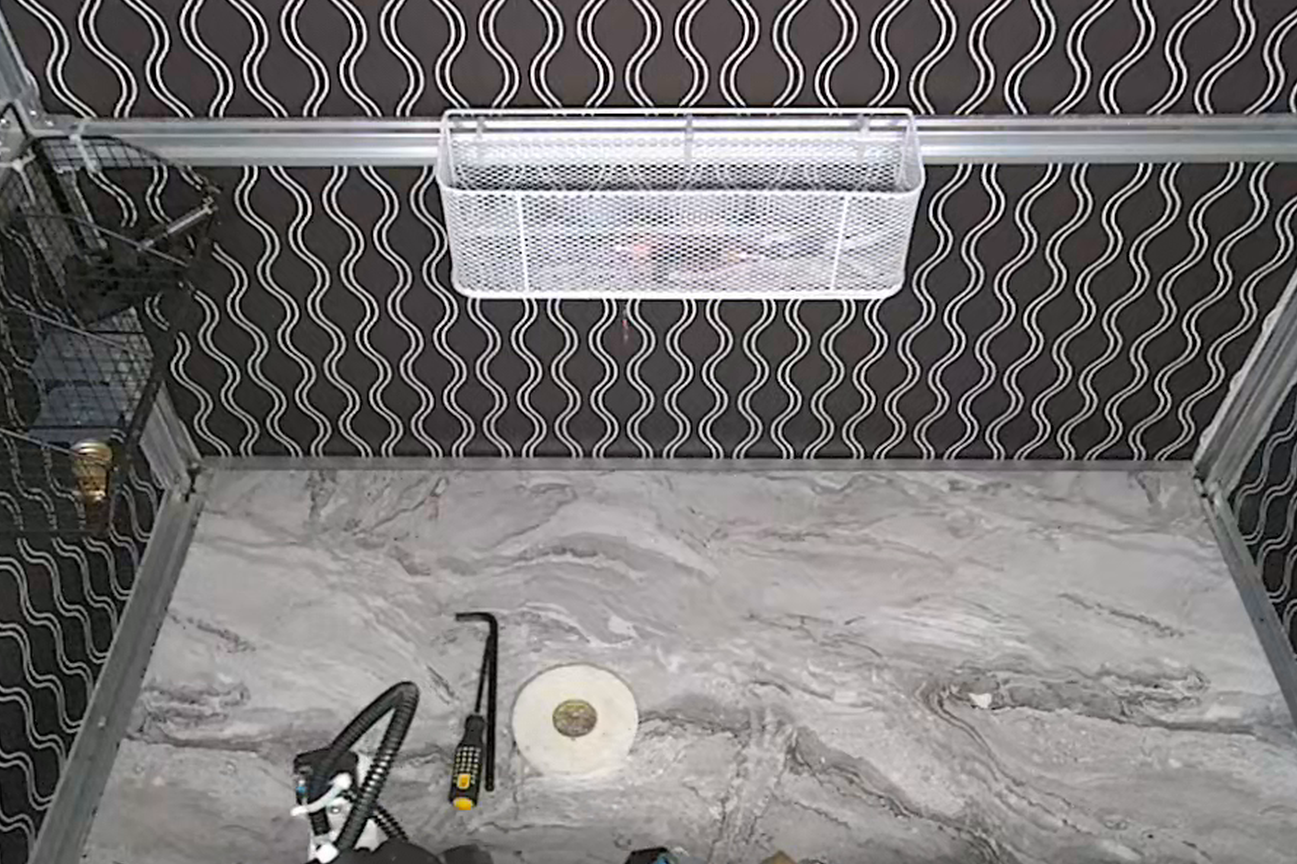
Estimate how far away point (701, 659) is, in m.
1.063
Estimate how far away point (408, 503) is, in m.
1.188
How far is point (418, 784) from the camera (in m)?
0.976
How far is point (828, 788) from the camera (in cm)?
97.5
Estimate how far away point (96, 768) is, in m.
1.019
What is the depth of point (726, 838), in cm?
94.3
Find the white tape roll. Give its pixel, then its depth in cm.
(615, 719), 101.1 cm
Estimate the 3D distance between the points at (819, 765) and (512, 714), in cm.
28.6
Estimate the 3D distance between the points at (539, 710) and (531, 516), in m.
0.252
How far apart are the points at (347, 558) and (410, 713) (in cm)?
64.2
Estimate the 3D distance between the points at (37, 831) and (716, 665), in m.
0.644
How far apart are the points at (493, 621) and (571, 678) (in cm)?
10.4
